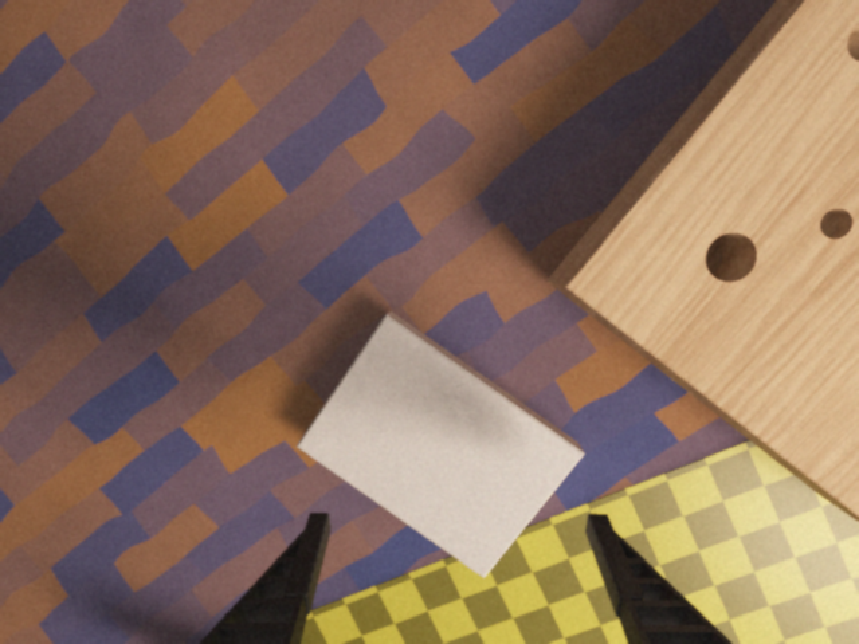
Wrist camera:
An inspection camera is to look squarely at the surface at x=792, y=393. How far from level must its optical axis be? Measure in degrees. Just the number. 90
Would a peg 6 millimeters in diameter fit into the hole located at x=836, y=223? yep
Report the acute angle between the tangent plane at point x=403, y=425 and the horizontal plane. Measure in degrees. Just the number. 0
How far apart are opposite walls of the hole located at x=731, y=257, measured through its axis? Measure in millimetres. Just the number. 14
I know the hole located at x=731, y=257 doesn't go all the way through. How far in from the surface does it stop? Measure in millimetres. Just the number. 19
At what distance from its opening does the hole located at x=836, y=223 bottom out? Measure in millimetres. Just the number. 5
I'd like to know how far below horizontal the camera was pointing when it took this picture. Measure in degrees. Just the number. 81
